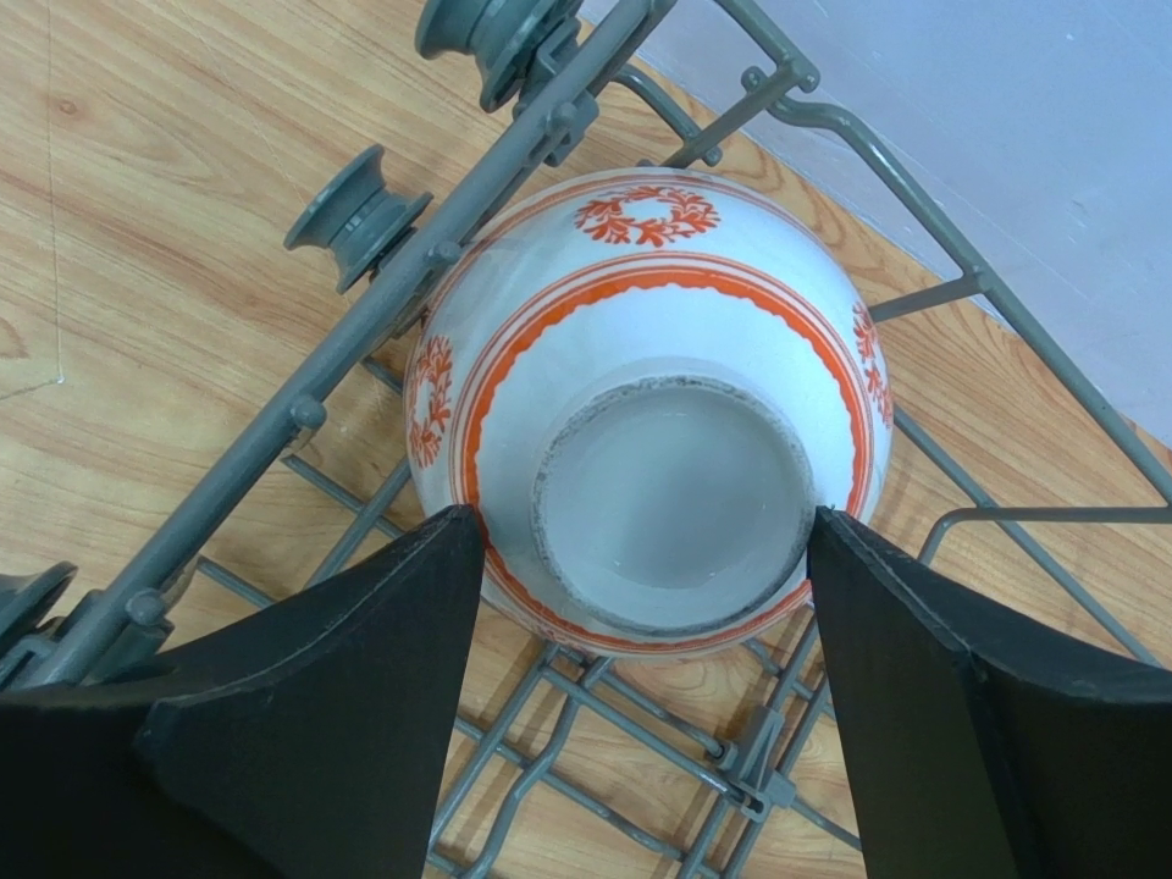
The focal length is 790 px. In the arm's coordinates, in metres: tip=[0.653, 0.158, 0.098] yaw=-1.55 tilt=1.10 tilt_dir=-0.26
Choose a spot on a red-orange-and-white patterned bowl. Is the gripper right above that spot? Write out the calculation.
Red-orange-and-white patterned bowl: pixel (650, 388)
Spot straight below the gripper: (645, 527)
Gap right in the picture ≈ -0.012 m
Gap up in the picture ≈ 0.021 m
Picture right, in the arm's axes = (cos(yaw), sin(yaw)) = (cos(-1.55), sin(-1.55)) = (0.021, -1.000)
Picture up, in the arm's axes = (-sin(yaw), cos(yaw)) = (1.000, 0.021)
Move = gap right × picture right + gap up × picture up = -0.012 × (0.021, -1.000) + 0.021 × (1.000, 0.021) = (0.021, 0.012) m
New position = tip + move = (0.653, 0.158) + (0.021, 0.012) = (0.674, 0.170) m
Distance to move = √(0.021² + 0.012²) = 0.024 m
Lined up (within 0.02 m)? 0.024 ≥ 0.02, so no
